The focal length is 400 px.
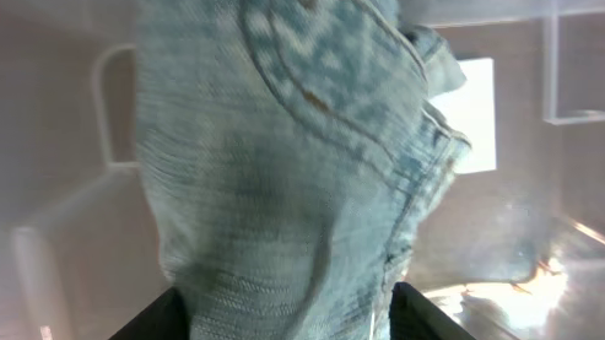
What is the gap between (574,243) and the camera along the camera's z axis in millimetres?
287

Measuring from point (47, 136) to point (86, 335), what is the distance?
0.13m

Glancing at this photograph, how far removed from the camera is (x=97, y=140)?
23.4cm

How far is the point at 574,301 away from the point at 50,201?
0.36 metres

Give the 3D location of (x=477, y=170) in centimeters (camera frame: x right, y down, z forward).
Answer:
(11.5, 0.0, 26.2)

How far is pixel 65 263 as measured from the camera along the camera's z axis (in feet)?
0.80

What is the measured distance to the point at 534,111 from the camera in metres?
0.27

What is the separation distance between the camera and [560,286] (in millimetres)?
291

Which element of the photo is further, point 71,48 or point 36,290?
point 36,290

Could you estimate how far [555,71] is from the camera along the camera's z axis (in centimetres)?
26.3

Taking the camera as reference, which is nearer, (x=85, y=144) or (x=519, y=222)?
(x=85, y=144)

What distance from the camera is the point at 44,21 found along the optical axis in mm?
220

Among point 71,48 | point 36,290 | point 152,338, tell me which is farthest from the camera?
point 36,290

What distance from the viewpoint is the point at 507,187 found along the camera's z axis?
0.27m

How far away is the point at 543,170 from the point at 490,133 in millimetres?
52

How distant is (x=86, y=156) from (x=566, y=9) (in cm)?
31.6

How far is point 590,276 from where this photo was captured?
0.962 ft

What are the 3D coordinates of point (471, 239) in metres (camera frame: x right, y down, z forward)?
(0.116, 0.048, 0.275)

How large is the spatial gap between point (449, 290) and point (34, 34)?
30.7 cm

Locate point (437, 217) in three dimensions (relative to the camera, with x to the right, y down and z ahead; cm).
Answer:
(9.0, 3.2, 26.9)

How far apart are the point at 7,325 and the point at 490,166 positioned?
1.068 feet

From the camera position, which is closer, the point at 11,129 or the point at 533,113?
the point at 11,129

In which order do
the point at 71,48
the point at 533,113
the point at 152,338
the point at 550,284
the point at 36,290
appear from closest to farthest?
1. the point at 152,338
2. the point at 71,48
3. the point at 36,290
4. the point at 533,113
5. the point at 550,284
